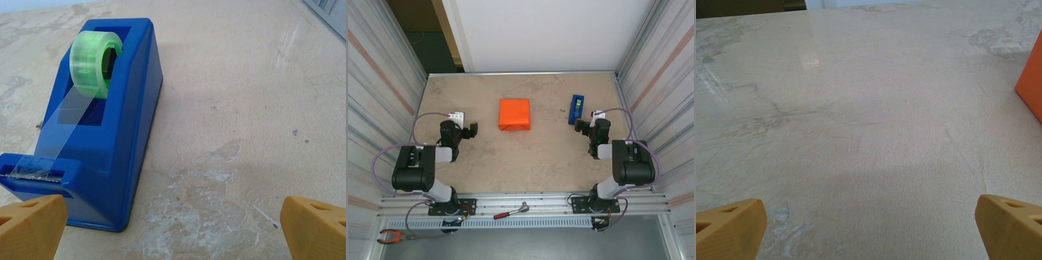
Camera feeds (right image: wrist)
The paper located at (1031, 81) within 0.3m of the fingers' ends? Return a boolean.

True

